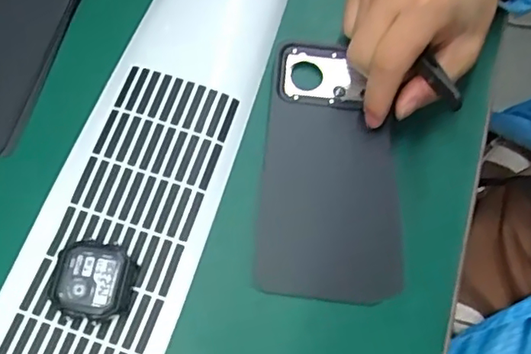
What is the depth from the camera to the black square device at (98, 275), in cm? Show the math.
Edges: (51, 279), (136, 279)
Real size parallel to the image plane ≈ 4.5 cm
Apparent size = 136 − 51 = 85 px
Focal length ≈ 580 px
Depth = focal length × real size ÷ apparent size = 580 × 4.5 ÷ 85 = 30.7 cm
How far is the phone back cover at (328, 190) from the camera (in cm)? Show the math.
Edges: (341, 48), (323, 300)
Real size parallel to the image plane ≈ 14.8 cm
Apparent size = √((341 − 323)² + (300 − 48)²) = 253 px
Depth = focal length × real size ÷ apparent size = 580 × 14.8 ÷ 253 = 33.9 cm
